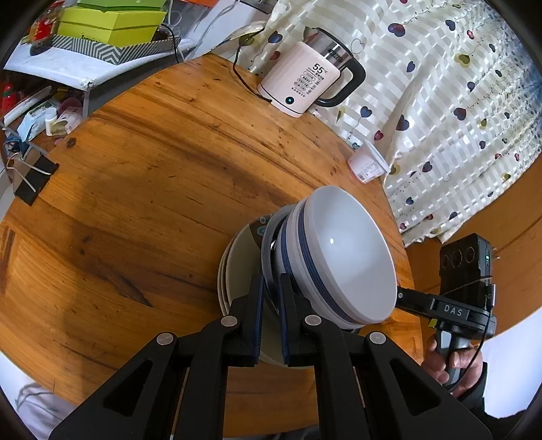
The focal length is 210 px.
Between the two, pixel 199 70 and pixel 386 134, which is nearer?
pixel 199 70

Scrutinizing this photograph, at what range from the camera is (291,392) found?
153mm

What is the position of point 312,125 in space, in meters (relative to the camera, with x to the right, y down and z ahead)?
(0.125, -0.292, 0.541)

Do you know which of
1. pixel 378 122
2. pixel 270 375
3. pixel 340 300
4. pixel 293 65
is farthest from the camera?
pixel 378 122

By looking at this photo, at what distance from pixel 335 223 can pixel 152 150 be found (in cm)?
20.0

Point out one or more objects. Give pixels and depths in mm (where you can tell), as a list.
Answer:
- white electric kettle (305, 81): 388 mm
- round wooden table (152, 189): 172 mm
- heart-patterned cloth (457, 101)
- small white cup (367, 166): 500 mm

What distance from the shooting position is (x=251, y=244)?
168mm

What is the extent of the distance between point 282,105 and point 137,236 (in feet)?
1.460

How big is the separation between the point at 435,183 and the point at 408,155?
0.298m

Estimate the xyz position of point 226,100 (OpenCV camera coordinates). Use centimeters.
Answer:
(-8.0, -23.3, 32.7)

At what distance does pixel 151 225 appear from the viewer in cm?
15.7

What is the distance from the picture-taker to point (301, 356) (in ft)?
0.209

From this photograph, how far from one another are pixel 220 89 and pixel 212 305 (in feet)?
1.267

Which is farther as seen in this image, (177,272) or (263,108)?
(263,108)

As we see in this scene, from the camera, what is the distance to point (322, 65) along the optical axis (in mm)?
352

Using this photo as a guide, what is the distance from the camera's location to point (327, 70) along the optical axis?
362 mm

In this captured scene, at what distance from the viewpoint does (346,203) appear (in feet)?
0.559

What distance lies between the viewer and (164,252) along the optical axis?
15.5 centimetres
